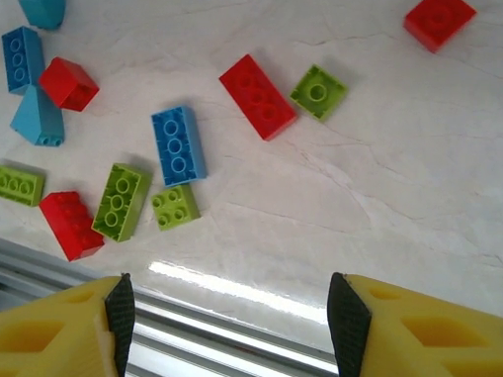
Input: Am I to the right of the long red brick seen at (257, 97), meaning I should slide left? Return a boolean.
Output: false
Input: How far is the small red brick seen at (439, 17) laterally from where the fingertips are? Roughly is fine.
Output: right: 0.14 meters
Input: Advance the TCP 0.3 meters along its approach direction: would it remain short of the small red brick seen at (439, 17)? Return a boolean.
Output: false
Input: Estimate the left/right move needed to align the gripper with the square green brick seen at (319, 91). Roughly is fine.
Output: right: 0.07 meters
Input: Quick one: lateral offset from the jaws to the long blue brick seen at (177, 143)? Roughly is fine.
Output: left: 0.04 meters
